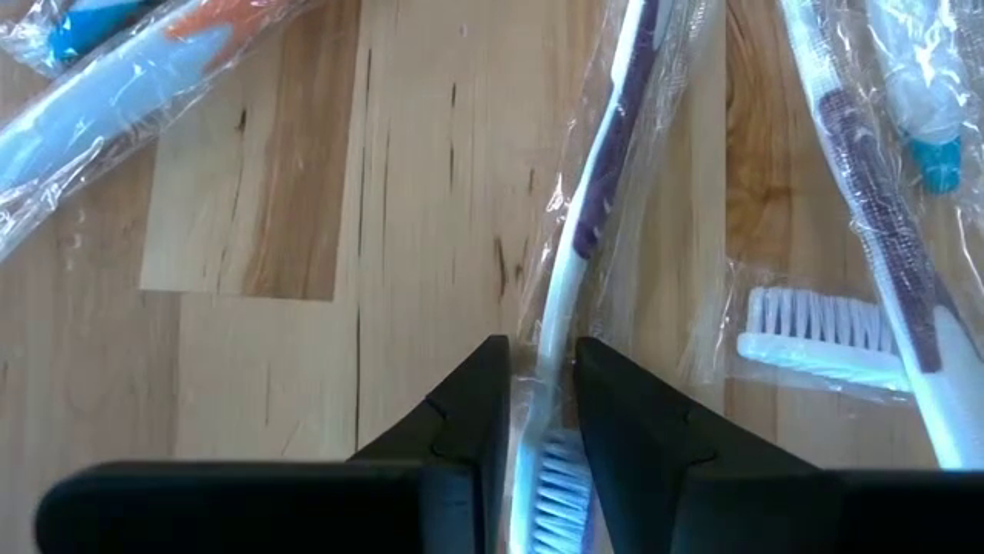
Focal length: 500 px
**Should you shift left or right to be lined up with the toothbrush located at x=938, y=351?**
right

